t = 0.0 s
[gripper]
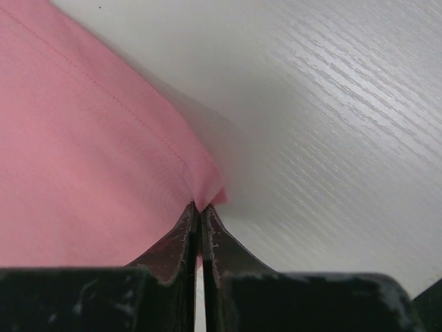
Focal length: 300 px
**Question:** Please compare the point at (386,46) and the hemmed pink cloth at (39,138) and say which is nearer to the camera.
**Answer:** point at (386,46)

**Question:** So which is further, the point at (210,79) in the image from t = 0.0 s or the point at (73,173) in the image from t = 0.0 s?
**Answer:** point at (73,173) in the image from t = 0.0 s

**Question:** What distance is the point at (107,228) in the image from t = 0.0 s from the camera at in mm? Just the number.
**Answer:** 166

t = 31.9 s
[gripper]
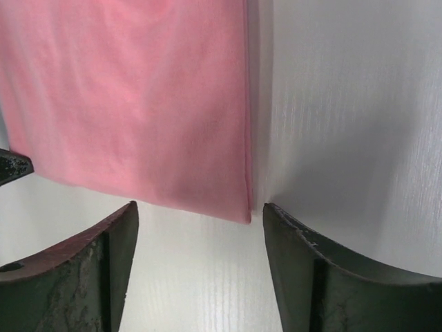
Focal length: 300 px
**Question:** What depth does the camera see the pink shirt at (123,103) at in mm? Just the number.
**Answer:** 175

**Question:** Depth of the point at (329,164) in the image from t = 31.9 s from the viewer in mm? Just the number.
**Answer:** 129

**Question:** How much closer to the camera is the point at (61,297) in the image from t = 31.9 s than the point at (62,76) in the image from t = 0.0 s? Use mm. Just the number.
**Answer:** 84

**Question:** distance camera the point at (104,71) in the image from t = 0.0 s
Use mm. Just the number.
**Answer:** 145

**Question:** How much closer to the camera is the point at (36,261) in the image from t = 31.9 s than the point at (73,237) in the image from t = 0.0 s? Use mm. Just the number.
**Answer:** 96

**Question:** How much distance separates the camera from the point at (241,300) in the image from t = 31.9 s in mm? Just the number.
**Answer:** 175

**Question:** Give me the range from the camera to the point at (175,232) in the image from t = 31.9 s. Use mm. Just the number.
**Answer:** 186

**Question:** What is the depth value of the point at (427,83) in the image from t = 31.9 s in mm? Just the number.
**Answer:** 106

